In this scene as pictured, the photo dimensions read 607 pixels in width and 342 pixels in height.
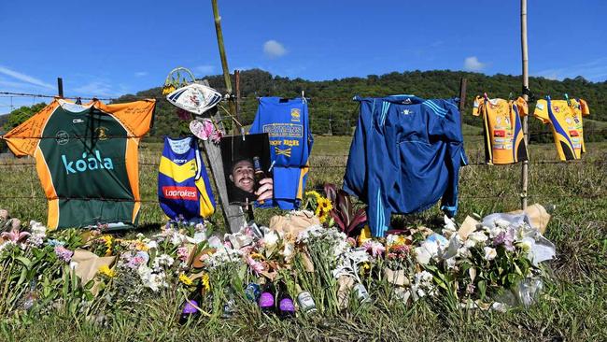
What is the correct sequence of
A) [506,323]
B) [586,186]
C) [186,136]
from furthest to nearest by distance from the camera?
1. [586,186]
2. [186,136]
3. [506,323]

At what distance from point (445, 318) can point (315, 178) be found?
6298 millimetres

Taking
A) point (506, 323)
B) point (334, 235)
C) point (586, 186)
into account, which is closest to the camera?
point (506, 323)

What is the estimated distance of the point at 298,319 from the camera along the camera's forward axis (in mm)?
2924

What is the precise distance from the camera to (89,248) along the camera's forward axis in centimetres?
378

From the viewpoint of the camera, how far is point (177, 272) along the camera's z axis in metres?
3.29

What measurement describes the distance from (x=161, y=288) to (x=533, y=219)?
324 centimetres

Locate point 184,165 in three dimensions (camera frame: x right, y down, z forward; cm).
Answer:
(-116, -5, 416)

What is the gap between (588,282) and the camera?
136 inches

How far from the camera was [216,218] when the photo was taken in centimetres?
577

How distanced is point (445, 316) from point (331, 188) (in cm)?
184

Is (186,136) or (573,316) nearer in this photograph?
(573,316)

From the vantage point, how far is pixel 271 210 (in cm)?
598

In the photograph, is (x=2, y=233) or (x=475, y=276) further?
(x=2, y=233)

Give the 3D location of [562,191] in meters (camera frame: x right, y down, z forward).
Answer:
(4.75, 0.37, 7.81)

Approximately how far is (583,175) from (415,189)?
6006mm

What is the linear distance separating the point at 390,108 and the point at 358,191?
2.75 ft

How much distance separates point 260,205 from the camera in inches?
169

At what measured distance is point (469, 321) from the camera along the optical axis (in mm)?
2814

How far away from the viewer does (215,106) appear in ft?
13.2

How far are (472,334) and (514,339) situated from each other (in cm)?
26

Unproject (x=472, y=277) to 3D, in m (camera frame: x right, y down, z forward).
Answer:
(1.24, 0.78, 3.11)
